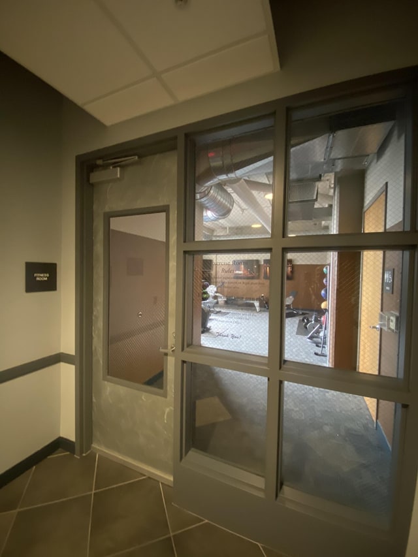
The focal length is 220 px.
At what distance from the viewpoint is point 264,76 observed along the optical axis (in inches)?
52.6

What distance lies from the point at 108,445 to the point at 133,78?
2898 mm

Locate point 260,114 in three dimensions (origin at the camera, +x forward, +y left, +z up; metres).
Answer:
(1.38, -0.32, 1.03)

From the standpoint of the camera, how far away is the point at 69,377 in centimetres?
206

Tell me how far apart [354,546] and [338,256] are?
1639mm

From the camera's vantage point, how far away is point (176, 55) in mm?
1190

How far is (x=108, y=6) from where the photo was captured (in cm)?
98

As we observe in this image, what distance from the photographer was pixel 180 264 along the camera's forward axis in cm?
158

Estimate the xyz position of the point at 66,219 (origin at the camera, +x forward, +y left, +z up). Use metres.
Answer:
(2.04, 1.33, 0.56)

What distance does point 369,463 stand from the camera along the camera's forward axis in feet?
4.61

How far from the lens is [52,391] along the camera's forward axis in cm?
204

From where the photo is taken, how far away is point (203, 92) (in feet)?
4.75

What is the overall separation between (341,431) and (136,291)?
1900 mm

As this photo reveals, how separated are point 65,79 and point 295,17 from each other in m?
1.42

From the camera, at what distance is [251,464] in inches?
61.7

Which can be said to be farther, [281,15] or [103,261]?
[103,261]

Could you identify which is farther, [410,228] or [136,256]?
[136,256]

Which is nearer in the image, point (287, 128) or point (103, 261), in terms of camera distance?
point (287, 128)

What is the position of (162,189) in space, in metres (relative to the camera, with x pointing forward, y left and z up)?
(1.77, 0.37, 0.73)

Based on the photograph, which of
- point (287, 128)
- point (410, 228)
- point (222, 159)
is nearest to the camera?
point (410, 228)

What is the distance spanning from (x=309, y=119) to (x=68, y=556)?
301 centimetres

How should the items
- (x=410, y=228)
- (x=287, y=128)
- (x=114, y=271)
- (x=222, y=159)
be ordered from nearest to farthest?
(x=410, y=228), (x=287, y=128), (x=222, y=159), (x=114, y=271)

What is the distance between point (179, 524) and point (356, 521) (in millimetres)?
1094
